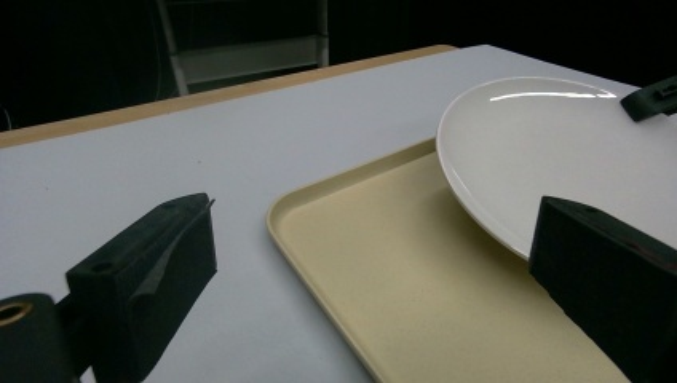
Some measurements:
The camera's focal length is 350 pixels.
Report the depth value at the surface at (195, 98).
approx. 50.9 cm

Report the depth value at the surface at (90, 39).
approx. 137.8 cm

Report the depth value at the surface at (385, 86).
approx. 49.7 cm

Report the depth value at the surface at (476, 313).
approx. 20.4 cm

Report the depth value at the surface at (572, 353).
approx. 18.5 cm

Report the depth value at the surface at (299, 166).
approx. 32.7 cm

